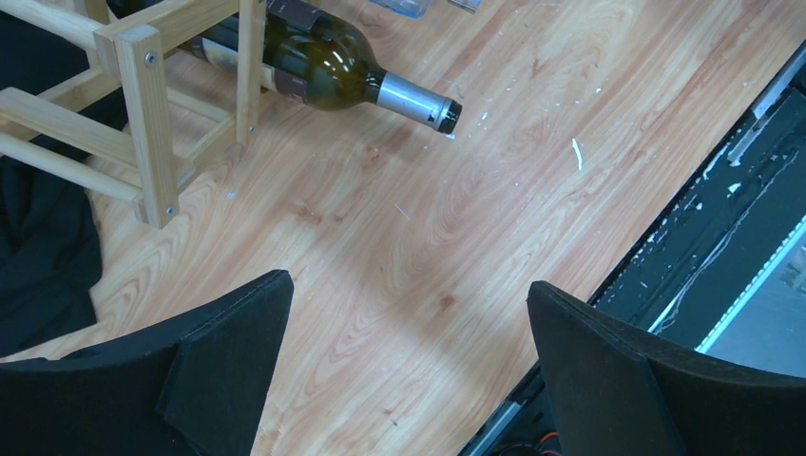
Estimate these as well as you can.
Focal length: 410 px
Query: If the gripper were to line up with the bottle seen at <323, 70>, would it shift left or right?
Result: left
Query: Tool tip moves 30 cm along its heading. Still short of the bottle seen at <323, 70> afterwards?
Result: No
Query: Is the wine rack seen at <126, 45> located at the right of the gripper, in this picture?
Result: No
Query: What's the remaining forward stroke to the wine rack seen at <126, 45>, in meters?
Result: 0.092
